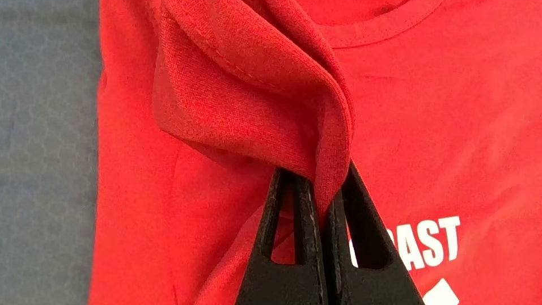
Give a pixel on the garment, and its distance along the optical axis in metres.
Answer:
(484, 143), 0.205 metres

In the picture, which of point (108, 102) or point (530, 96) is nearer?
point (108, 102)

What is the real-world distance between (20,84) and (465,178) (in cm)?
22.8

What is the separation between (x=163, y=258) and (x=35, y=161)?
7.5 cm

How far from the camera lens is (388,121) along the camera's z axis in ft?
0.654

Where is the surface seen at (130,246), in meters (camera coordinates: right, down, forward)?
(-0.064, 0.043, 0.169)

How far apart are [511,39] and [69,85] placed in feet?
0.799

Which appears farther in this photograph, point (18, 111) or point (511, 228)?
point (511, 228)

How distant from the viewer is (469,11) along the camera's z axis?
0.689 ft

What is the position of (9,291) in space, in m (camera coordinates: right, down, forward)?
(-0.121, 0.065, 0.171)

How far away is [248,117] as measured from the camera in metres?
0.121

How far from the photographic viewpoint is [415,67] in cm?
20.5

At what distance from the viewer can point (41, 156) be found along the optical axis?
0.573 ft

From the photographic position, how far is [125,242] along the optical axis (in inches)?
6.66

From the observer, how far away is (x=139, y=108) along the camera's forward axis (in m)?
0.172

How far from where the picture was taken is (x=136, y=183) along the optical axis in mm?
170

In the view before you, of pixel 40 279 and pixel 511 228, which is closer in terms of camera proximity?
pixel 40 279

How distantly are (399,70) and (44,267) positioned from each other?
0.206 meters
